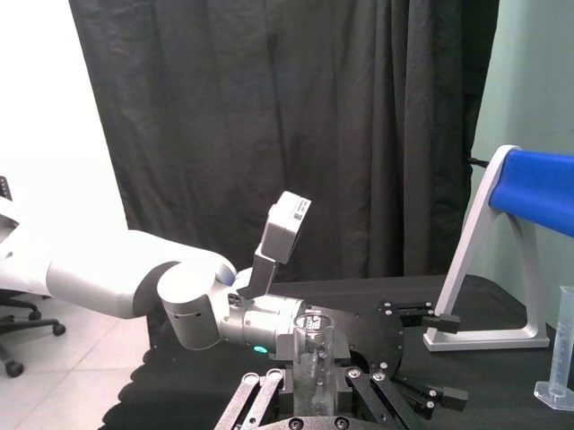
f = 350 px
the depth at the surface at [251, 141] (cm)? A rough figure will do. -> Maybe 115 centimetres.
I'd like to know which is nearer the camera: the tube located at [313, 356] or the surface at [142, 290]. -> the tube located at [313, 356]
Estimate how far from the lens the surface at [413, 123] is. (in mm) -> Approximately 786 millimetres.
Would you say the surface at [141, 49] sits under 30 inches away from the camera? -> no
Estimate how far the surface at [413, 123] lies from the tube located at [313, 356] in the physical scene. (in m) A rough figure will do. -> Approximately 0.75 metres.
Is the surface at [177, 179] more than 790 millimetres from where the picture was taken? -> yes
